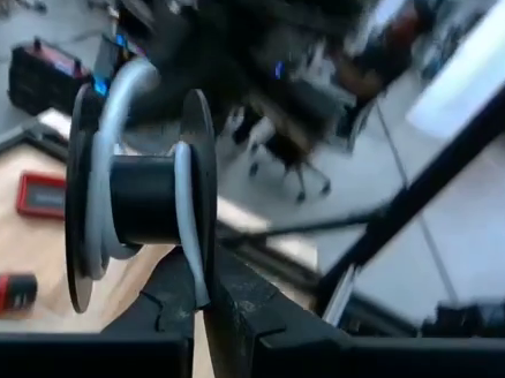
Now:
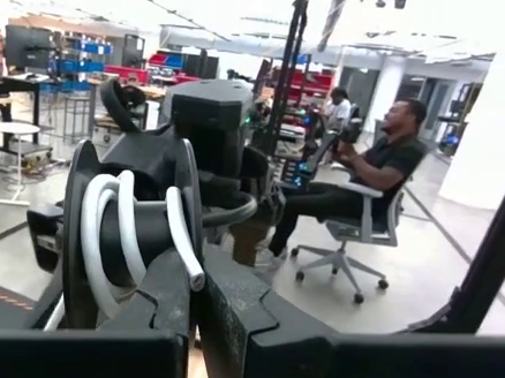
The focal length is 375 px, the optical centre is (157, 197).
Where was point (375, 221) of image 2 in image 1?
[339, 130]
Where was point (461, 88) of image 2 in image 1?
[466, 11]
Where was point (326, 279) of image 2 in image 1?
[278, 177]
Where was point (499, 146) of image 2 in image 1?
[476, 81]
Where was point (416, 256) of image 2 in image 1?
[363, 169]
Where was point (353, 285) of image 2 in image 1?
[300, 185]
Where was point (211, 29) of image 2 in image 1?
out of view
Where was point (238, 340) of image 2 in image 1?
on the gripper
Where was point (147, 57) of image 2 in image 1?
out of view
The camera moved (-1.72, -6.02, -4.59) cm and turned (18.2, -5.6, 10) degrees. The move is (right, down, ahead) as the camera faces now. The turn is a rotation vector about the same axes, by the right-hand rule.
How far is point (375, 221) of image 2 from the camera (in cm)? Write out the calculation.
Match in image 1: (339, 130)
Lens distortion: small
With the camera's turn undone = (339, 130) rotated by (-18.2, 5.6, -10) degrees = (378, 214)
Shift in y = 214 − 221 = -7 px, too small to triangulate
Depth by eye ≈ 232.0 cm
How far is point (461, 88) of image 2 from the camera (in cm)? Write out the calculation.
Match in image 1: (466, 11)
Lens distortion: small
With the camera's turn undone = (466, 11) rotated by (-18.2, 5.6, -10) degrees = (463, 84)
Shift in y = 84 − 88 = -4 px, too small to triangulate
Depth by eye ≈ 468.3 cm
